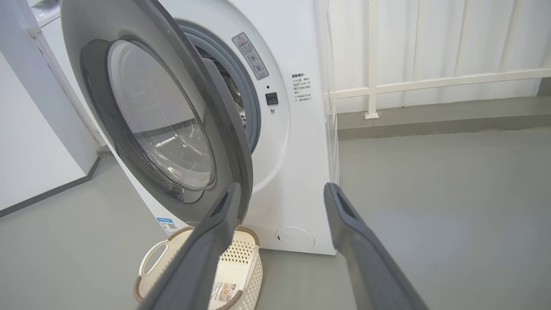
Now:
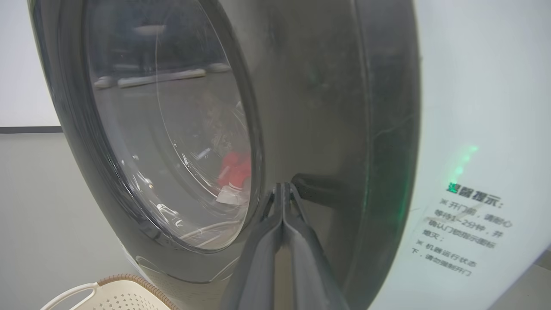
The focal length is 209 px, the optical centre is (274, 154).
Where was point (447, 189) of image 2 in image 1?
[292, 77]
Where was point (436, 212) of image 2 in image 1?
[293, 84]
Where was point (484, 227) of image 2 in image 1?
[305, 82]
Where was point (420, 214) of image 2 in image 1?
[290, 88]
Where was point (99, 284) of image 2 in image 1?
[168, 240]
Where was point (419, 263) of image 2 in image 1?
[299, 104]
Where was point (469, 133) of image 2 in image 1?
[288, 59]
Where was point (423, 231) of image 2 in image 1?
[294, 92]
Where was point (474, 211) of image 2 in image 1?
[300, 79]
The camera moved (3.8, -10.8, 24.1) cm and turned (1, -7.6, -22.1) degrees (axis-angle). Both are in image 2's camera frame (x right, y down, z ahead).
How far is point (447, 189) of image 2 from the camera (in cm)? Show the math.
Same point in image 1: (292, 77)
Lens distortion: small
Without the rotation = (292, 77) rotated by (-1, 7.6, 22.1) degrees = (347, 97)
Disparity in x = 347 - 447 = -100 px
Pixels from centre = 347 - 274 = 73 px
Depth = (focal length * move right - pixels from centre * move ahead) / disparity = (209 * 3.8 - 73 * 24.1) / (-100) = (794.2 - 1759.3) / (-100) = -965.1 / (-100) = 9.7 cm
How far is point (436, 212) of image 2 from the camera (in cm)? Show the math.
Same point in image 1: (293, 84)
Lens distortion: small
Without the rotation = (293, 84) rotated by (-1, 7.6, 22.1) degrees = (346, 104)
Disparity in y = 104 - 212 = -108 px
Pixels from centre = 104 - 154 = -50 px
Depth = (focal length * move down - pixels from centre * move ahead) / disparity = (209 * (-10.8) - (-50) * 24.1) / (-108) = (-2257.2 - (-1205)) / (-108) = -1052.2 / (-108) = 9.7 cm
